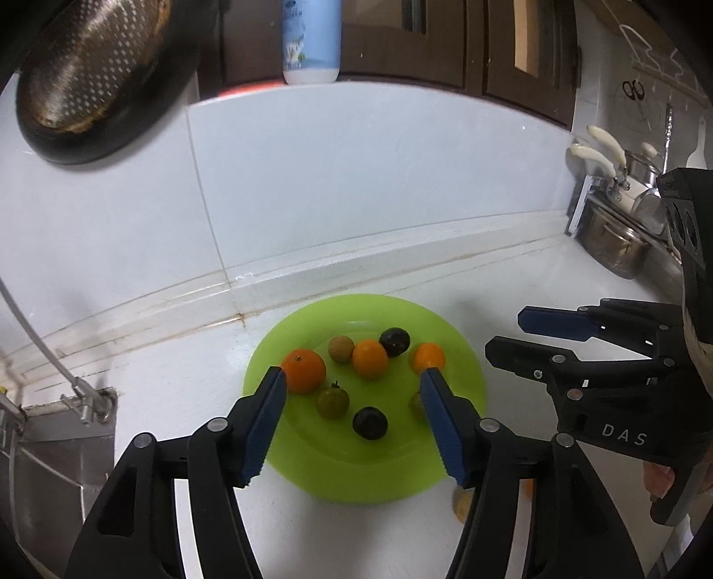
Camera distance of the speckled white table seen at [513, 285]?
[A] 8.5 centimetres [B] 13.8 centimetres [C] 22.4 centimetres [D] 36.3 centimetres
D
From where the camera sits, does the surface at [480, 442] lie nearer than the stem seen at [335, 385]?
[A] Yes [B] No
A
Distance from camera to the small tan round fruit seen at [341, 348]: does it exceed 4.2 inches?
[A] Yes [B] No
A
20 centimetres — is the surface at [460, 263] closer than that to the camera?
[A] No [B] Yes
A
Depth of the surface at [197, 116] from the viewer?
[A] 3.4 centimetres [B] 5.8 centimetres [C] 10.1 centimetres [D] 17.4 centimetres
D
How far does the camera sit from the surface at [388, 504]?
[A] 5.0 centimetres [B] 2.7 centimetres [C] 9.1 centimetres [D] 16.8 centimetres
D
